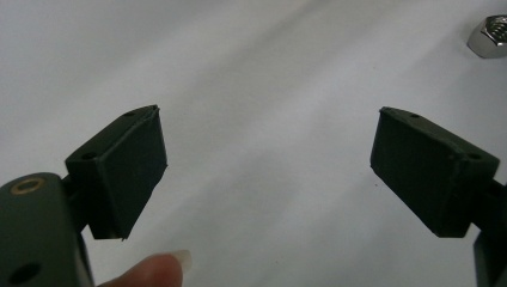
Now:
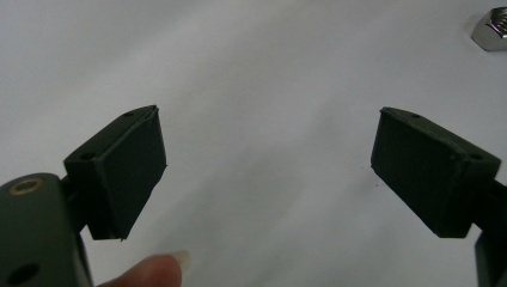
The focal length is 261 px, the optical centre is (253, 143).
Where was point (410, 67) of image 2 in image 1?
[408, 74]
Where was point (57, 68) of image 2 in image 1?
[60, 74]
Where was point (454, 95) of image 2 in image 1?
[451, 101]
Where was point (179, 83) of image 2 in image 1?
[180, 89]
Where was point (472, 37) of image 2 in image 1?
[468, 45]
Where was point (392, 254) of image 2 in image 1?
[391, 258]
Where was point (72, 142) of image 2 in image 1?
[74, 148]
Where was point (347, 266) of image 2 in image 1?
[346, 270]
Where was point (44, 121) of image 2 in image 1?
[47, 126]
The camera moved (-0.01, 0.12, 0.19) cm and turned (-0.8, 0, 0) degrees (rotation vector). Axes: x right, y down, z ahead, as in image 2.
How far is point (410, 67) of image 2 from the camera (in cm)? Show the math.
Same point in image 1: (408, 74)
Lens distortion: small
Corrected for the turn = (408, 74) rotated by (0.8, 0, 0) degrees = (409, 70)
Shift in y = 70 − 67 = 3 px, too small to triangulate
Depth by eye ≈ 15.0 cm
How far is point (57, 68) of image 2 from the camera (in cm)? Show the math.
Same point in image 1: (60, 74)
Lens distortion: small
Corrected for the turn = (60, 74) rotated by (0.8, 0, 0) degrees = (59, 70)
Shift in x = 59 − 57 = 2 px, too small to triangulate
Depth by eye ≈ 17.0 cm
